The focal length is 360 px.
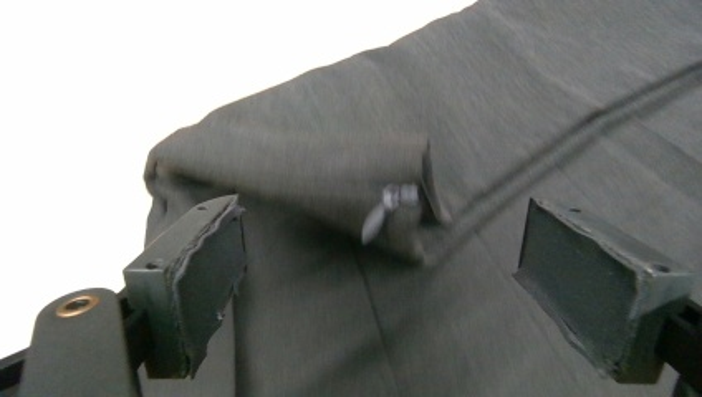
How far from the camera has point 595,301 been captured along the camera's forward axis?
0.073 meters

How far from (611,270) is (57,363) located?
0.095 metres

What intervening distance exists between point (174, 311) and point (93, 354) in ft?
0.052

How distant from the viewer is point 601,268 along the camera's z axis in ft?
0.234

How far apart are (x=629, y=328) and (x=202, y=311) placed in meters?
0.084

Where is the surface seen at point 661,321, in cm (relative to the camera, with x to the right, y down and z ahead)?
(5.6, 2.2, 6.5)

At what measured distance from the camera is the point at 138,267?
0.215 ft

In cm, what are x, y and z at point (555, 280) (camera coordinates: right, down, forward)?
(4.8, 1.9, 8.4)

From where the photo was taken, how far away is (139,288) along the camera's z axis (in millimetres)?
65

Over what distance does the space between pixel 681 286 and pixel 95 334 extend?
0.098m

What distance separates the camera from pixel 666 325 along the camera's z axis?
0.065 meters

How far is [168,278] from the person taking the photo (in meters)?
0.065

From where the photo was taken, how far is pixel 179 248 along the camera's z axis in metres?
0.072

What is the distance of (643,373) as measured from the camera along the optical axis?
2.66 inches

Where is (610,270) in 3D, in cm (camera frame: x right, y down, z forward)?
(5.0, 1.4, 6.9)

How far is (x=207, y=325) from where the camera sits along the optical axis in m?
0.078
